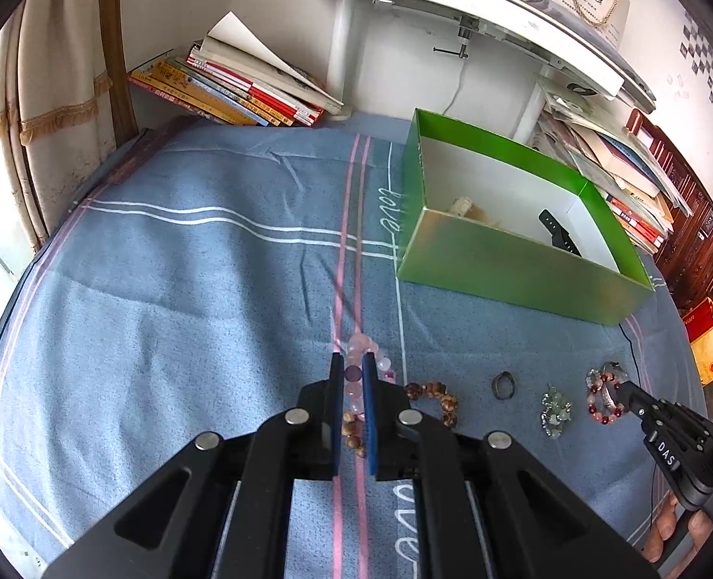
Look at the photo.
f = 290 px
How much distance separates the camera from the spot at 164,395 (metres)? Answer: 0.146 metres
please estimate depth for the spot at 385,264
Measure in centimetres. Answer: 23.6 centimetres
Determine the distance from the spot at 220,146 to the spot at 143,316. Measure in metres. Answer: 0.247 metres
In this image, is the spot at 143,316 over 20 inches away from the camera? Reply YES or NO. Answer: NO
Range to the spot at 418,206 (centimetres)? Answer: 18.6 centimetres
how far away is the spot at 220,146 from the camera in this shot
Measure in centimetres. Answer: 31.1 centimetres
